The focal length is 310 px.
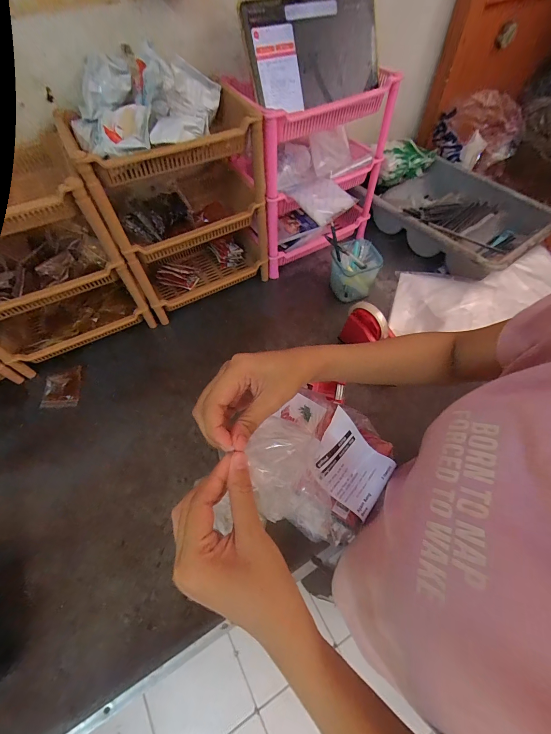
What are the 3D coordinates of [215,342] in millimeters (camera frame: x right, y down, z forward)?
(-127, -53, 655)

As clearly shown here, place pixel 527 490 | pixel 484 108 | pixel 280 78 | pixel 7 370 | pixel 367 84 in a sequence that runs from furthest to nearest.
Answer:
1. pixel 484 108
2. pixel 367 84
3. pixel 7 370
4. pixel 280 78
5. pixel 527 490

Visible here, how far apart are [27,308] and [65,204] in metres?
0.214

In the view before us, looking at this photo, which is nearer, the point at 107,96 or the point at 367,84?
the point at 107,96

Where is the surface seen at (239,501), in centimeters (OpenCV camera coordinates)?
(-2.5, 9.3, 21.2)

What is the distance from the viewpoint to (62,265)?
0.585m

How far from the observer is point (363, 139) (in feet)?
2.513

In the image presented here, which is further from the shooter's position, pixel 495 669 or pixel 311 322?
pixel 311 322

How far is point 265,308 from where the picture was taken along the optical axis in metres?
0.718

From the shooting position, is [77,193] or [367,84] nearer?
[77,193]

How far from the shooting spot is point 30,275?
0.566 m

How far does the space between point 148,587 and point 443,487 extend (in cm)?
45.7

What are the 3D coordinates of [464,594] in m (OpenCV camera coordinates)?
(0.109, 0.131, 0.177)

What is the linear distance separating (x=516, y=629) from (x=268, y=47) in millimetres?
770

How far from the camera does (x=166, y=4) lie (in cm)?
48.6

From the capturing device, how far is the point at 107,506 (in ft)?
1.695

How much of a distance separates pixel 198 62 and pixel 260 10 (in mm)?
130

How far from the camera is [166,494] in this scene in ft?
1.730

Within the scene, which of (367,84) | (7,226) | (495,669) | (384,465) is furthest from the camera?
(367,84)

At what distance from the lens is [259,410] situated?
0.249 metres

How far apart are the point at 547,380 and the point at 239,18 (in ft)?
2.274

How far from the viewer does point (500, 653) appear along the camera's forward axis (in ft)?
0.497

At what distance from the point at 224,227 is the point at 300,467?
19.07 inches
